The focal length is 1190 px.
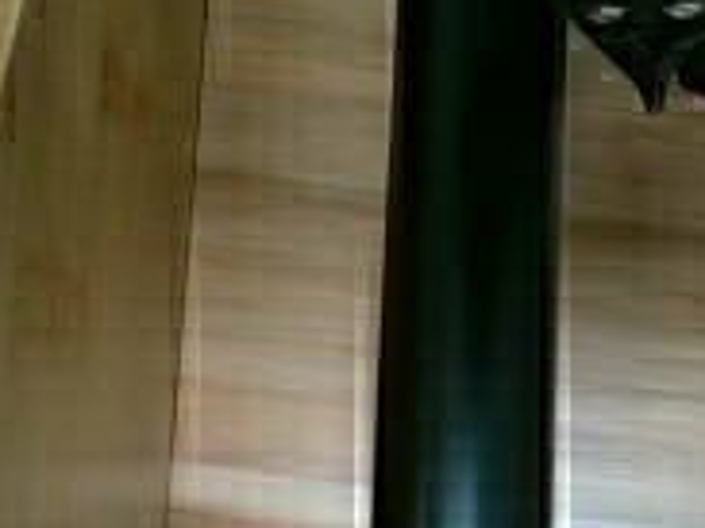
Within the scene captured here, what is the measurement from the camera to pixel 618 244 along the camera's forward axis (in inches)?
8.01

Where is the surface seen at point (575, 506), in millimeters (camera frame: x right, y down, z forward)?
(37, 41, 196)

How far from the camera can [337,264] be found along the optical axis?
0.208 m

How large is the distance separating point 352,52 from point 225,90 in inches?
0.93

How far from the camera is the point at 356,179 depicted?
211 millimetres

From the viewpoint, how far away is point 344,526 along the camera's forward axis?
0.652 ft

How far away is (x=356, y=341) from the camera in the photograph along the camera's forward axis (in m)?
0.205

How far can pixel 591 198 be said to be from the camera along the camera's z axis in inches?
8.10

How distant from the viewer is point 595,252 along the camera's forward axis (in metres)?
0.204

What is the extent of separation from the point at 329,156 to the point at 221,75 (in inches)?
0.98

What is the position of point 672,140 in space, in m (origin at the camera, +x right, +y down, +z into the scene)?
(0.056, -0.022, 0.206)

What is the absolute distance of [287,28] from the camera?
0.714 feet

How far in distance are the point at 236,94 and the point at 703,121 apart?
0.271ft

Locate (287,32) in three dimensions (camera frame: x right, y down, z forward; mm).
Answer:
(-12, -41, 217)

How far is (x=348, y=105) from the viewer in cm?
21.3
